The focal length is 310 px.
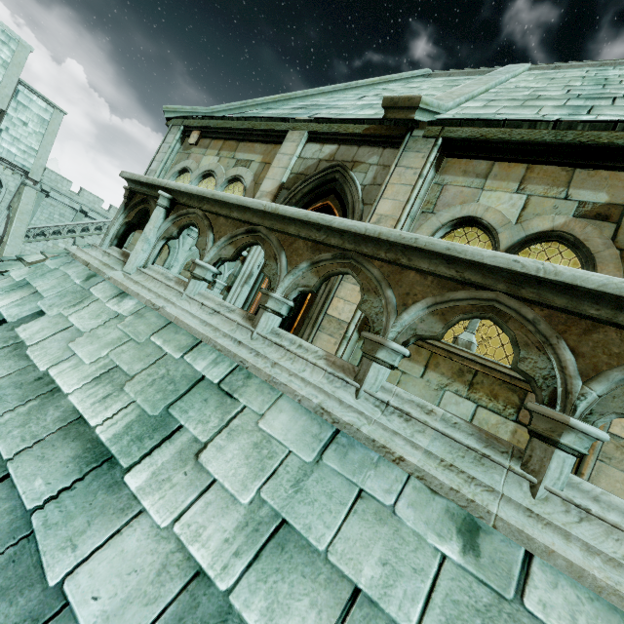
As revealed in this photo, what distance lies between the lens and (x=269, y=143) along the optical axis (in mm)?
6809

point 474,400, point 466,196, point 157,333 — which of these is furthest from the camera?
point 466,196

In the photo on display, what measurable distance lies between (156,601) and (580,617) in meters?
1.63

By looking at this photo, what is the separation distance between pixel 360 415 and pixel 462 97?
6.46m

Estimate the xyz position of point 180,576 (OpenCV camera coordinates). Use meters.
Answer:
(-0.57, 1.14, 1.35)

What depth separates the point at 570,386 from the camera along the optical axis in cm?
155

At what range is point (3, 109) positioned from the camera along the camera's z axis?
71.6 feet

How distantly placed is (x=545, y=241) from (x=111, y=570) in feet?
16.6

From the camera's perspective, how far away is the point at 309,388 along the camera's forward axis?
6.75 ft

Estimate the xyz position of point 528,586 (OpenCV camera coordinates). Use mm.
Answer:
(849, 1075, 1222)

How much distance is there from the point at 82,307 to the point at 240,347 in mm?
1823

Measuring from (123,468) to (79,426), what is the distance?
51 centimetres

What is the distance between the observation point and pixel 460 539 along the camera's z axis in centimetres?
135

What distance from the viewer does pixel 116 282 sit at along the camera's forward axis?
330cm

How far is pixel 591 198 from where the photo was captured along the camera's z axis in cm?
380

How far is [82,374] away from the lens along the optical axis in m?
2.34

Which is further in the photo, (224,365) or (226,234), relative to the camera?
(226,234)

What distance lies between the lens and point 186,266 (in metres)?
6.89

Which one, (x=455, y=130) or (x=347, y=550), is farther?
(x=455, y=130)

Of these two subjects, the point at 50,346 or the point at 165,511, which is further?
the point at 50,346

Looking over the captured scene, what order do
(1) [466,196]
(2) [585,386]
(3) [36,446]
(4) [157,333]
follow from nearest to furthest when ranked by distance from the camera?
1. (2) [585,386]
2. (3) [36,446]
3. (4) [157,333]
4. (1) [466,196]

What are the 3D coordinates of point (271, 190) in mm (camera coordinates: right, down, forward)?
(-791, -2372, 6098)

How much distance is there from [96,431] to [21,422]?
20.9 inches
